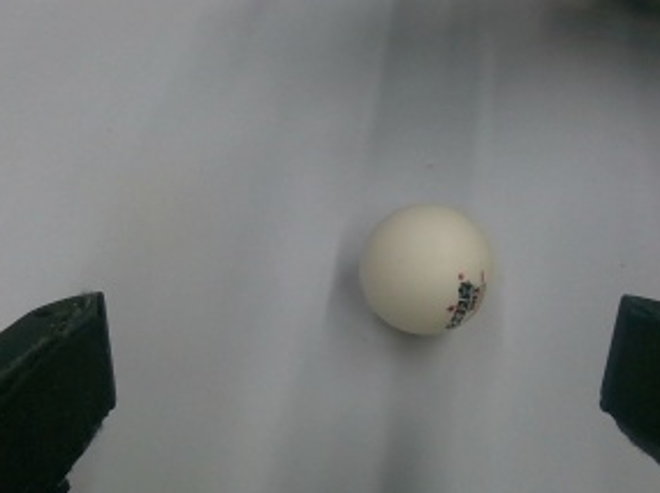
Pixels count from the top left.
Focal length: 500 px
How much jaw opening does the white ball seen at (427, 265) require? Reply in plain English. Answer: The white ball seen at (427, 265) measures 36 millimeters across.
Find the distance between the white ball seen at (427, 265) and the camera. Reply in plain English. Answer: The camera sees the white ball seen at (427, 265) at a depth of 139 millimeters.
